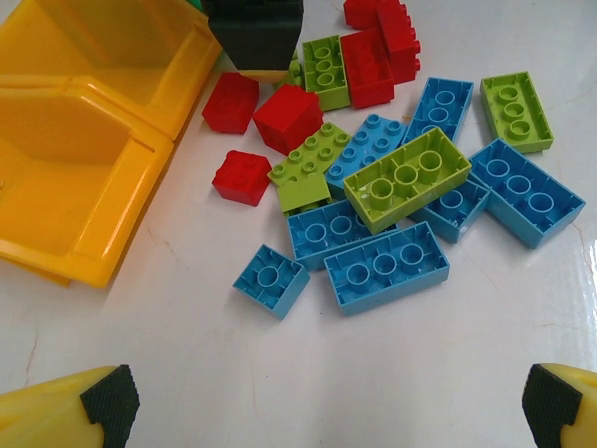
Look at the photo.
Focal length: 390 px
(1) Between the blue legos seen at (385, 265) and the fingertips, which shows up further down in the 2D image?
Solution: The fingertips.
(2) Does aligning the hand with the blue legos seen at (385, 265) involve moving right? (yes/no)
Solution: Yes.
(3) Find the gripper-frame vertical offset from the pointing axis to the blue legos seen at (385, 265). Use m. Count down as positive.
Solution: 0.040
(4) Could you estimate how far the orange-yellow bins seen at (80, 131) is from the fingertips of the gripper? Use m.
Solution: 0.298
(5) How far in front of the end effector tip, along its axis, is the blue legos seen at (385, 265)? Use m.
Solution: 0.130
